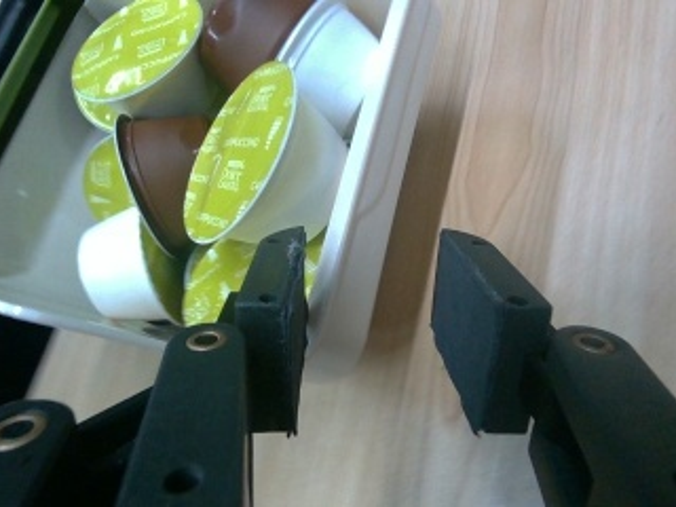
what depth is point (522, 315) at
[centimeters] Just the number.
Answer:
7.3
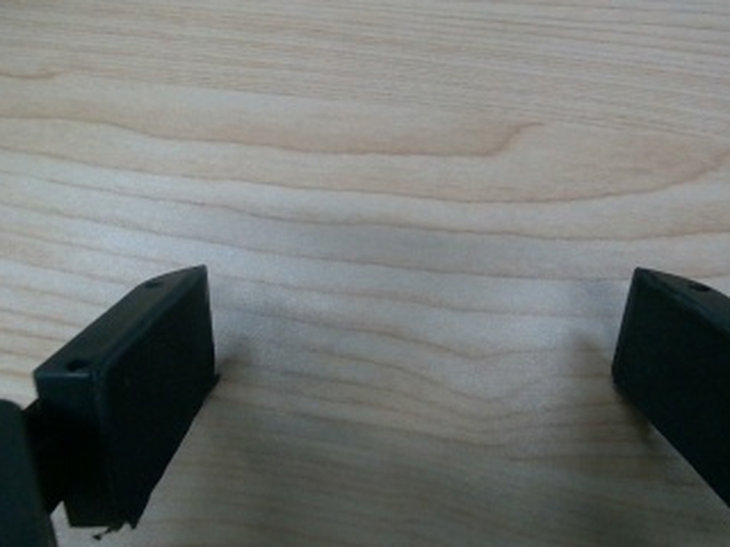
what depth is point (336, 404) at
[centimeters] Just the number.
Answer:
9.8
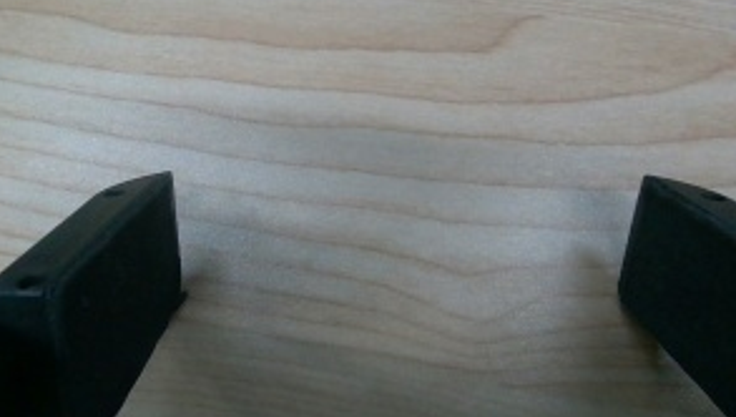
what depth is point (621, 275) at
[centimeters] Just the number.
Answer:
10.2
